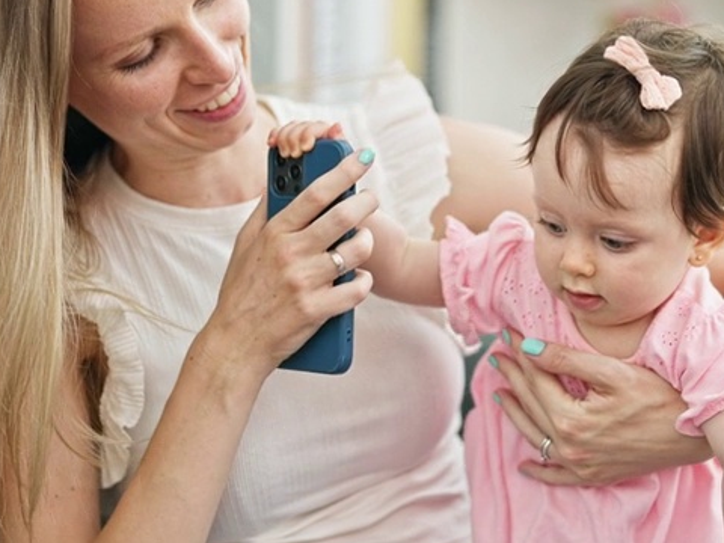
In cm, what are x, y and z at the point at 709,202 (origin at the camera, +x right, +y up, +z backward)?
(26, 5, -131)

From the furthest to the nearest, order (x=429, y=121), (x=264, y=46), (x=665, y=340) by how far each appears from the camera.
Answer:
(x=264, y=46)
(x=429, y=121)
(x=665, y=340)

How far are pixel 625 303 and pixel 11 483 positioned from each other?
20.2 inches

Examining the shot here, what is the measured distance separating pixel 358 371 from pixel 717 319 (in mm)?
330

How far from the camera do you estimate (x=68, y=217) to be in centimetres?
153

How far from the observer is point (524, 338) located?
4.70ft

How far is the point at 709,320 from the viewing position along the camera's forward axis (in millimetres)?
1363

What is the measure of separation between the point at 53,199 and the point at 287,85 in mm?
406

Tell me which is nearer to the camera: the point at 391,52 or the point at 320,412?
the point at 320,412

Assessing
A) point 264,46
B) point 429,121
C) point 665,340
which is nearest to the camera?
point 665,340

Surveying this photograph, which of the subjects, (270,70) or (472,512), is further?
(270,70)

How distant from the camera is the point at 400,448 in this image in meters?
1.54

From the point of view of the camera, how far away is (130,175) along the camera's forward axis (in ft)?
5.12

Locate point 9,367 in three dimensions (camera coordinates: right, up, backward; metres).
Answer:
(-0.27, -0.07, -1.40)

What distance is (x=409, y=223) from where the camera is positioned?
1.59 m

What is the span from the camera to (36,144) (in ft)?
4.61

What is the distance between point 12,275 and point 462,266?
0.36 metres

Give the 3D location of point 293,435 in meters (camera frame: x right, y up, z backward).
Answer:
(-0.06, -0.14, -1.51)

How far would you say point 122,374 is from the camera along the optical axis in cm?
148

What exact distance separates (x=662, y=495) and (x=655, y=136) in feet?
1.05

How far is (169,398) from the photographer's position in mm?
1428

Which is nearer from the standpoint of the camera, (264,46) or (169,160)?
(169,160)

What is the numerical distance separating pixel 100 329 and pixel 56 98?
201 mm
